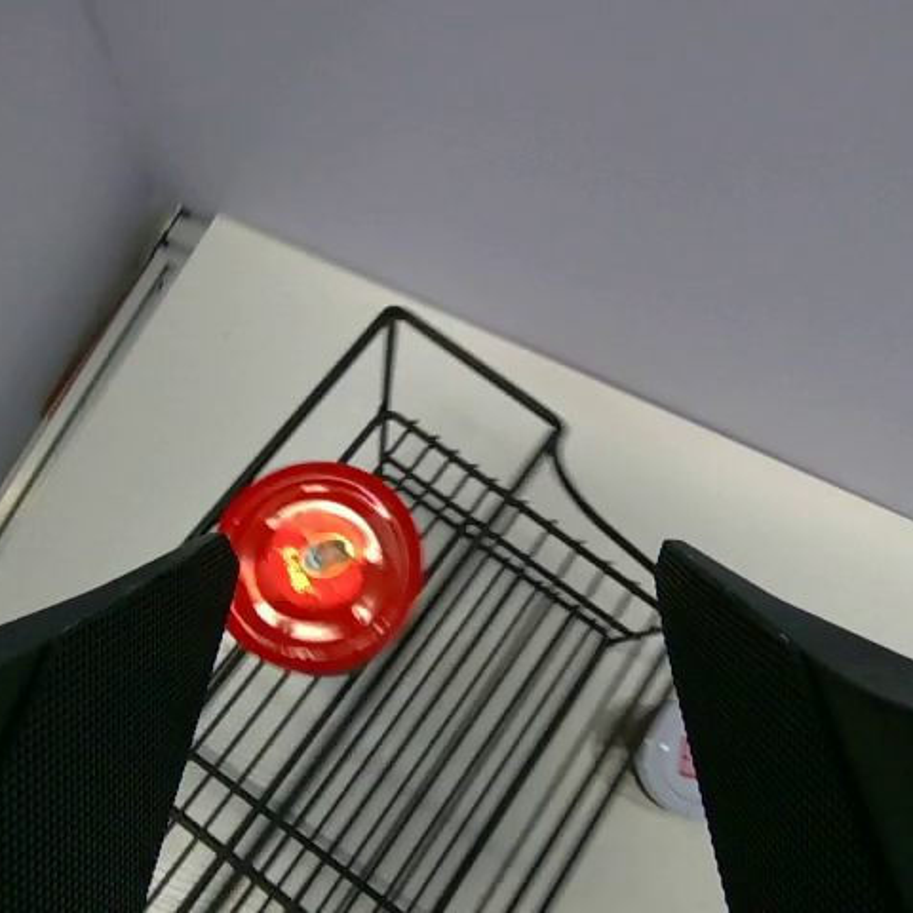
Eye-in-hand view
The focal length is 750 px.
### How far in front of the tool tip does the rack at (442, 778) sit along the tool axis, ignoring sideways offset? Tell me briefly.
Looks like 62 mm.

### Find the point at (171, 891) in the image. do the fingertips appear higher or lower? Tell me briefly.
The fingertips are higher in the image.

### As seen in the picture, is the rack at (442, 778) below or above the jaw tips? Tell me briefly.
In the picture, the rack at (442, 778) is below the jaw tips.

